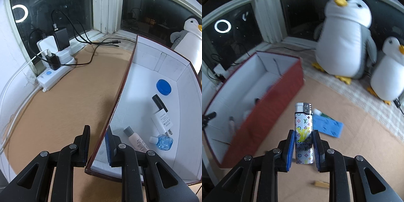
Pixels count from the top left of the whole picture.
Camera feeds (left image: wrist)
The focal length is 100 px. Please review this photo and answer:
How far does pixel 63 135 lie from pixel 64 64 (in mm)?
177

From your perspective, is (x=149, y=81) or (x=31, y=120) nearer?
(x=31, y=120)

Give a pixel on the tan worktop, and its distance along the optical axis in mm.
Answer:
(61,109), 201 mm

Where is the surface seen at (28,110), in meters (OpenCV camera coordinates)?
(-0.184, 0.023, 0.193)

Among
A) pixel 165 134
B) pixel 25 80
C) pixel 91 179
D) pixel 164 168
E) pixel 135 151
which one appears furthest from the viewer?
pixel 25 80

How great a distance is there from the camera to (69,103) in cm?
20.8

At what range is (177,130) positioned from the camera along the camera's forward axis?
17.7 cm

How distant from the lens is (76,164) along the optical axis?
6.2 cm

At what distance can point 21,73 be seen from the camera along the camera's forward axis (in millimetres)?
166

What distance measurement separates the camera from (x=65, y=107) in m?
0.202

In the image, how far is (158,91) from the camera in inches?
9.13

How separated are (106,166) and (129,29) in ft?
1.942

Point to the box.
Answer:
(123, 87)

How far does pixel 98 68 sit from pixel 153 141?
0.233 meters

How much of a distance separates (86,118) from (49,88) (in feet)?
0.418

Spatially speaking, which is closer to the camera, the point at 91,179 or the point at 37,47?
the point at 91,179

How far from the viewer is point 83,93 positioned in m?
0.223

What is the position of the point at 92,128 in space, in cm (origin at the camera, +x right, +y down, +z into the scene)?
(-1.6, 5.4, 18.1)

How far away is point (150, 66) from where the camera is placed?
0.271 metres
